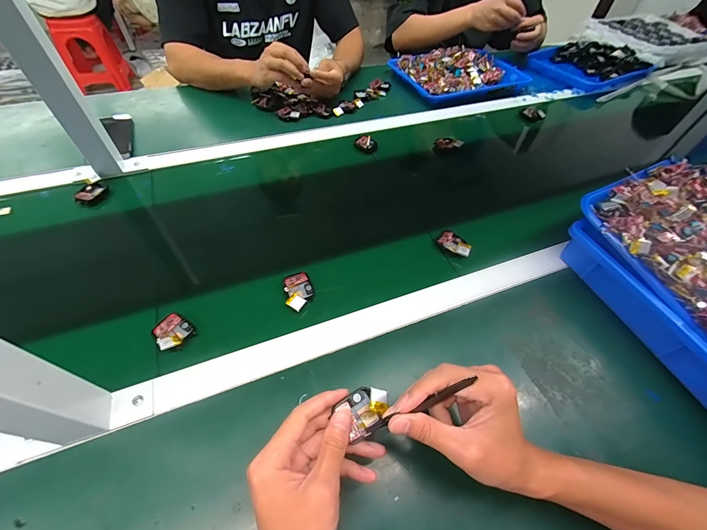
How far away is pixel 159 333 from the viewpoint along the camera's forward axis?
1.233 ft

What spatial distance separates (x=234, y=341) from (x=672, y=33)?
1611 millimetres

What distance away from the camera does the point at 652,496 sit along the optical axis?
25.8 cm

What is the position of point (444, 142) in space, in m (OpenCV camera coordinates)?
(0.192, -0.260, 0.656)

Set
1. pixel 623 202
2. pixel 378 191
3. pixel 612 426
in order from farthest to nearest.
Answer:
pixel 378 191 → pixel 623 202 → pixel 612 426

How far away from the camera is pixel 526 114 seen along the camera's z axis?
29.54 inches

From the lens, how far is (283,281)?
0.424 m

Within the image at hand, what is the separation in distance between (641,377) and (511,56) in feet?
3.055

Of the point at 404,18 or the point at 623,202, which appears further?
the point at 404,18

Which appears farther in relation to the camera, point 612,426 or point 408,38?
point 408,38

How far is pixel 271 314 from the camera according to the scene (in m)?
0.404

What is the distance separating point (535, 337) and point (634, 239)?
166 mm

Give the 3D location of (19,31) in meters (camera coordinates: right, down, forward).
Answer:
(-0.413, -0.289, 0.384)

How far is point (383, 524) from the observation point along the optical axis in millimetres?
283

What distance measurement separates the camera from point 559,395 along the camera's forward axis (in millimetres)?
361

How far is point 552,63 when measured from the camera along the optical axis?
36.88 inches

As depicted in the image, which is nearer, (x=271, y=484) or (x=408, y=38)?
(x=271, y=484)

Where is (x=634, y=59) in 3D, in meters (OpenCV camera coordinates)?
(0.823, -0.605, 0.913)

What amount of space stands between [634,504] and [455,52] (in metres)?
0.958

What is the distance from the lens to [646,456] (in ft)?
1.059

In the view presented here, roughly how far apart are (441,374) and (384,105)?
70.4 cm

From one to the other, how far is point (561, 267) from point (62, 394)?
2.016 ft

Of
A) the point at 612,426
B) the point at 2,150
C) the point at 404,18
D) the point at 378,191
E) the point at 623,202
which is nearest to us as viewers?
the point at 612,426
